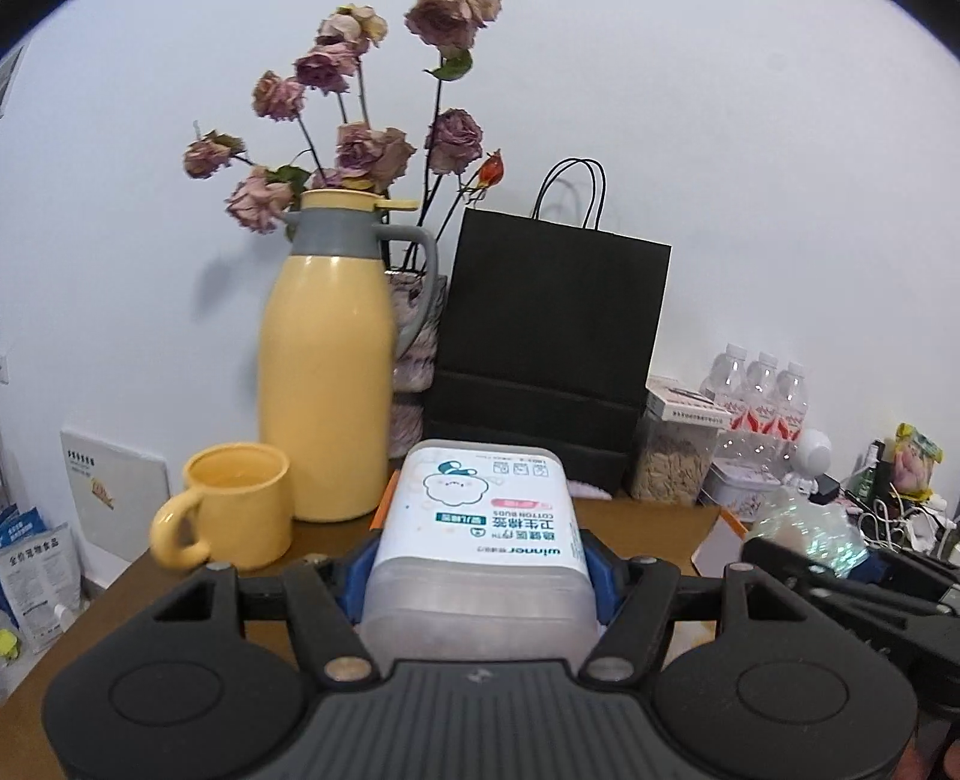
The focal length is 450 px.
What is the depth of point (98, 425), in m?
0.731
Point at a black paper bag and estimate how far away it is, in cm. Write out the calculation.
Location: (551, 315)
Endpoints: (439, 325), (647, 371)
Apparent size = √((647 − 439)² + (371 − 325)²) = 213 px
Physical size ≈ 25.5 cm
Distance from the camera = focal length × physical size ÷ apparent size = 450 × 25.5 ÷ 213 = 53.9 cm
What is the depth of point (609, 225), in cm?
55.8
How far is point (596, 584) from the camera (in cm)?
11.4
